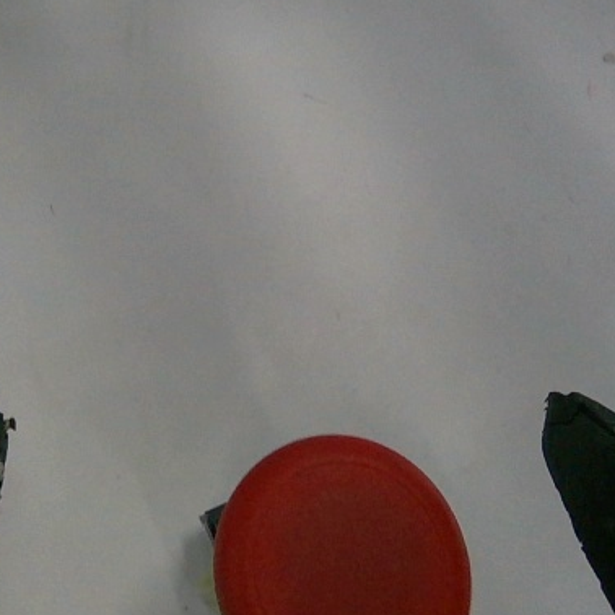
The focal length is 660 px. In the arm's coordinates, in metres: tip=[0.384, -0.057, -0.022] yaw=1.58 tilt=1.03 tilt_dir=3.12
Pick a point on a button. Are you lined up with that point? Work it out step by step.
Button: at (340, 547)
Going straight down, the gripper lands at: (281, 427)
Offset right in the picture ≈ 0.008 m
Offset up in the picture ≈ -0.017 m
Picture right, in the arm's axes = (cos(yaw), sin(yaw)) = (cos(1.58), sin(1.58)) = (-0.009, 1.000)
Picture up, in the arm's axes = (-sin(yaw), cos(yaw)) = (-1.000, -0.009)
Move = offset right * picture right + offset up * picture up = 0.008 * (-0.009, 1.000) + (-0.017) * (-1.000, -0.009) = (0.017, 0.008) m
New position = tip + move = (0.384, -0.057) + (0.017, 0.008) = (0.401, -0.049) m
Length of the move = sqrt(0.017^2 + 0.008^2) = 0.019 m
Lined up (within 0.02 m)? 0.019 < 0.02, so yes
